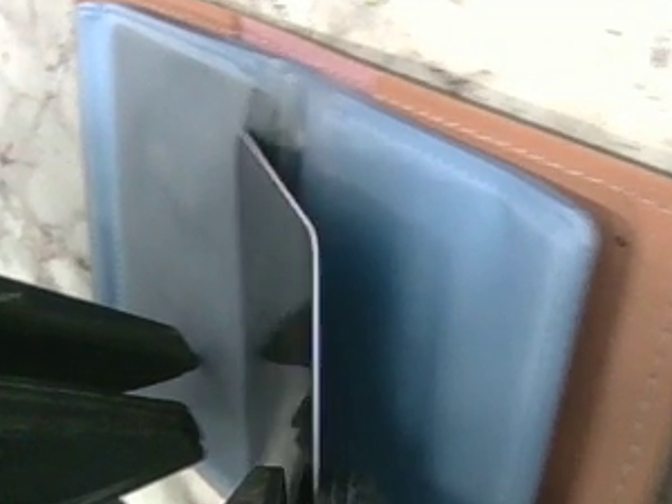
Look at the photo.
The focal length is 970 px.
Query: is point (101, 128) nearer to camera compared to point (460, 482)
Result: no
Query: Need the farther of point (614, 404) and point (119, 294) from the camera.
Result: point (119, 294)
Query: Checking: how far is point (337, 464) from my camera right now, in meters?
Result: 0.159 metres
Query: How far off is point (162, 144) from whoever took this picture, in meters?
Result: 0.190 metres
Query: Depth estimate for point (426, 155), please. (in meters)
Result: 0.129 metres
